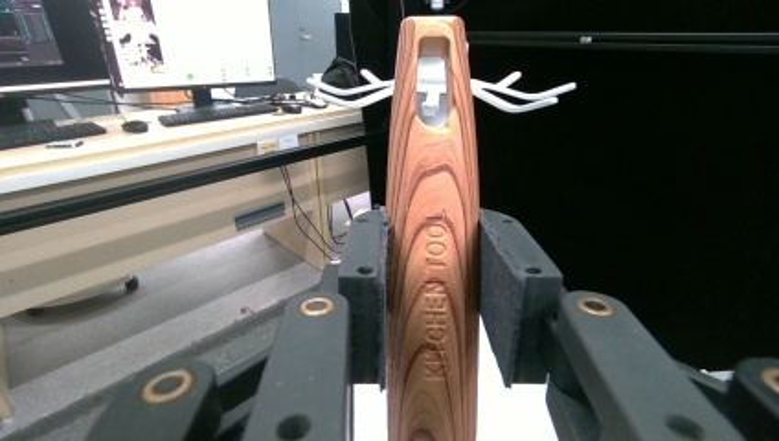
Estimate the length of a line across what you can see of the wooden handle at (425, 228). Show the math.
True span ≈ 2.2 cm
Endpoints: (390, 228), (478, 228)
Span in pixels = 478 − 390 = 88 px
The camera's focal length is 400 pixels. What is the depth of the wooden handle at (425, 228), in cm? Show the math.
Distance = focal length × true span / span in pixels = 400 × 2.2 / 88 = 10.0 cm
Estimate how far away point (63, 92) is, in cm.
136.9
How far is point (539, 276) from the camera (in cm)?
7.5
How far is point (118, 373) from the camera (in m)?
1.362
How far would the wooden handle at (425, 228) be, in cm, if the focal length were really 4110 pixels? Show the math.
Distance = focal length × true span / span in pixels = 4110 × 2.2 / 88 = 102.8 cm
